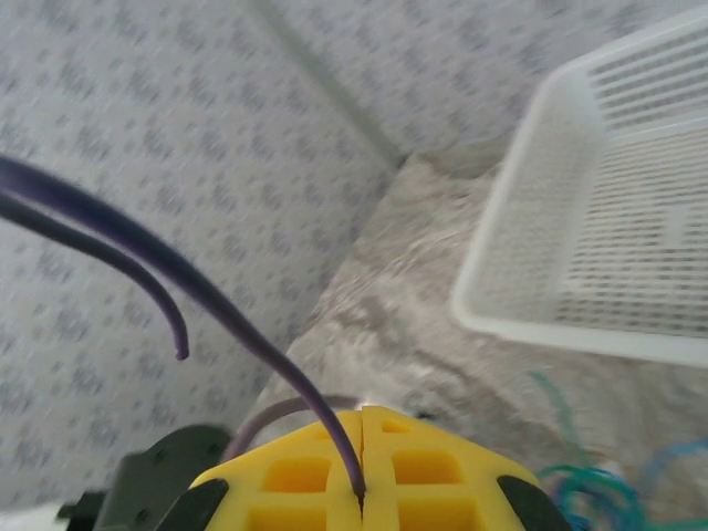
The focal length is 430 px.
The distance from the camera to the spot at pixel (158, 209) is 68 centimeters.
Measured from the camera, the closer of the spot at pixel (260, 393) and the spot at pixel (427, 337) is the spot at pixel (427, 337).
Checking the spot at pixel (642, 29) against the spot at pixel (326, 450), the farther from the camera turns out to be the spot at pixel (642, 29).
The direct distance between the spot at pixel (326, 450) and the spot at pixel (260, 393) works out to 77 centimeters.
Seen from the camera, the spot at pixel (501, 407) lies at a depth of 42 centimeters.
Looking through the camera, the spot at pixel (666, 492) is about 30 centimeters away.
